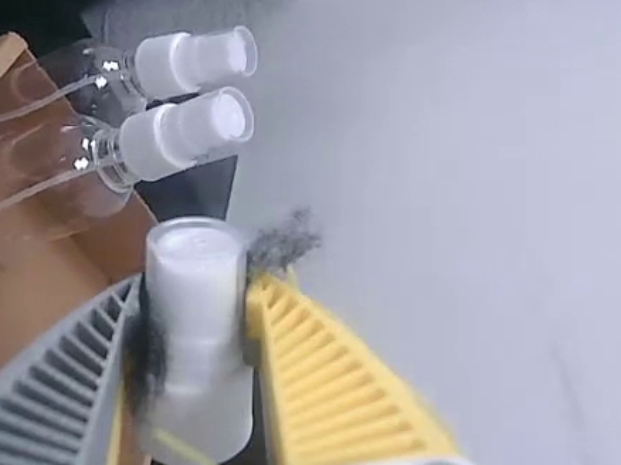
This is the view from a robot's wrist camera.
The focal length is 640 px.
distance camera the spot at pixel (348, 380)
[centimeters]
9.9 centimeters
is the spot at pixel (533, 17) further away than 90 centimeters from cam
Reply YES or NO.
YES
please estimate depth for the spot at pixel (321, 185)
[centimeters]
121.3 centimeters
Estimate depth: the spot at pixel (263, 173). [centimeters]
132.9 centimeters
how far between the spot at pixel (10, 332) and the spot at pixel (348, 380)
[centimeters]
23.1 centimeters
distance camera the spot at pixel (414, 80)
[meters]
1.228 meters
